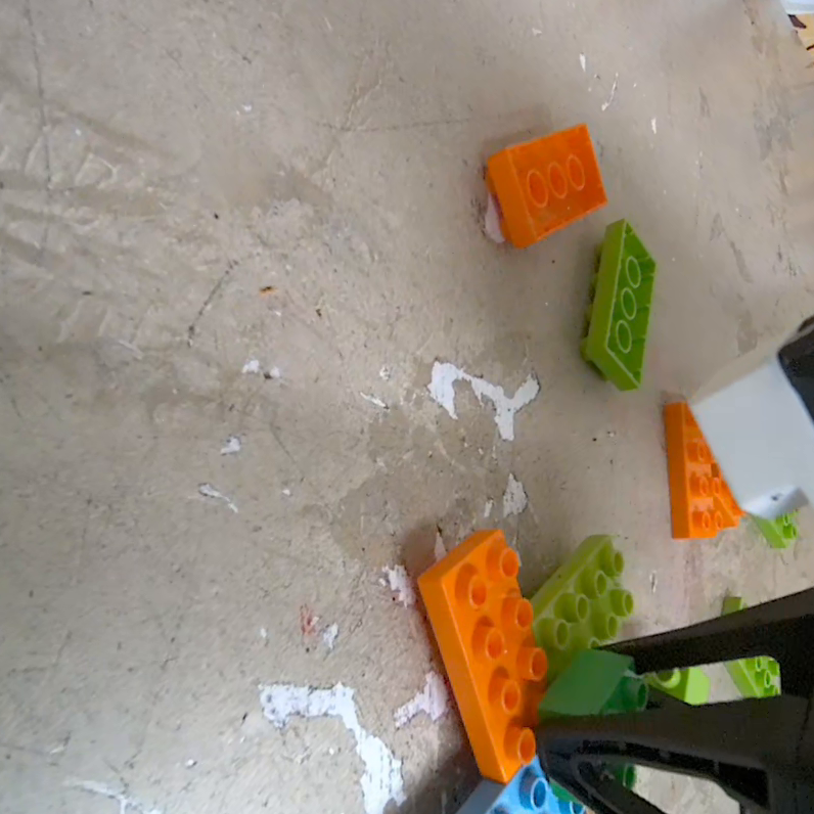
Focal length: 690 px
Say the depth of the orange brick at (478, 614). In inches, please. approximately 7.8 in
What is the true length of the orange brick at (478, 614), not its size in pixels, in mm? approximately 65 mm
